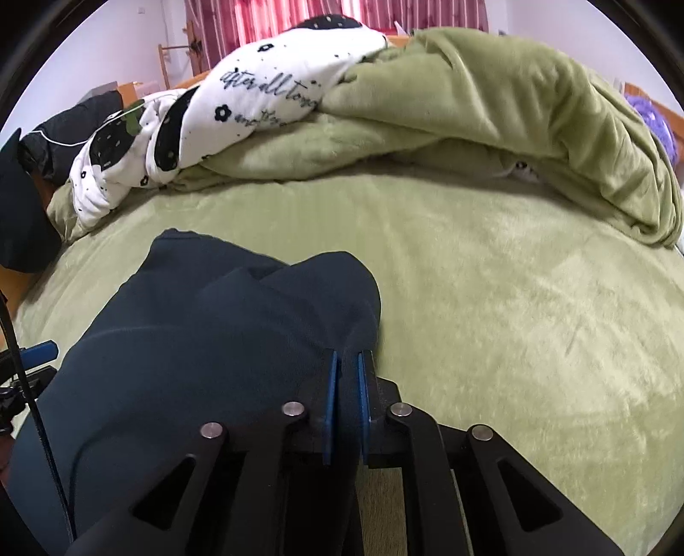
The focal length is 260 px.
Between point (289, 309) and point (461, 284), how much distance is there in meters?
0.139

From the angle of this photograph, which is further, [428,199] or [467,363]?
[428,199]

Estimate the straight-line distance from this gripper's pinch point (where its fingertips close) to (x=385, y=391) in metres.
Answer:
0.043

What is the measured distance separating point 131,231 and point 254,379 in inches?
17.49

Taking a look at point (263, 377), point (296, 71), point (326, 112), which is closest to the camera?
point (263, 377)

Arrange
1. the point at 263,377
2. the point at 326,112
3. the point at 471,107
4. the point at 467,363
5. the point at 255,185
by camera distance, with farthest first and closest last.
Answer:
the point at 255,185 > the point at 326,112 > the point at 471,107 > the point at 467,363 > the point at 263,377

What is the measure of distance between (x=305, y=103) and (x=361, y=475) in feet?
1.363

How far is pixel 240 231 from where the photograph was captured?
11.21 inches

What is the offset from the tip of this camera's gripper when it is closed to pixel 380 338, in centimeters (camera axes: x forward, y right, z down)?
(4.7, 2.1, -0.5)

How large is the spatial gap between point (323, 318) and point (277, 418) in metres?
0.076

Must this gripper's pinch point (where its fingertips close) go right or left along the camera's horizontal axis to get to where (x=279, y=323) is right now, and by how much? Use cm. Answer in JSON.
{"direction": "left", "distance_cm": 3.8}

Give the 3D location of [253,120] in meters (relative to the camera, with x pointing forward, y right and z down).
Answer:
(0.295, -0.131, -0.239)

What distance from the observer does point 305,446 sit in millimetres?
65

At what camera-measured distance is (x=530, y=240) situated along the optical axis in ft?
0.768

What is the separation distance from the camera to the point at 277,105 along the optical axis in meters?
0.286

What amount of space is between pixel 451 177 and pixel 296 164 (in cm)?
22.2

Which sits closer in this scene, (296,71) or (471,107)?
(471,107)

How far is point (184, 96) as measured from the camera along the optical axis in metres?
0.313

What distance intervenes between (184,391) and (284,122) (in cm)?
36.1

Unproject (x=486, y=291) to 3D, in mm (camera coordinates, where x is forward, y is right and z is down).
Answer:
(195, 114, 0)

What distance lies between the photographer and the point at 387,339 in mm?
175

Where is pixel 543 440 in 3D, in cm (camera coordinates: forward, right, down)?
(11.1, 12.3, 9.3)

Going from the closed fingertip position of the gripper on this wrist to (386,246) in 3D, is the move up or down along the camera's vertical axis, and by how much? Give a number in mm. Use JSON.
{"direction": "up", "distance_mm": 78}

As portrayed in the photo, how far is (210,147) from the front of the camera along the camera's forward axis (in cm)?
32.4

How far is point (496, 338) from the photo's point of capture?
0.166 meters

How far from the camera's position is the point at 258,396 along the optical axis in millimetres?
119
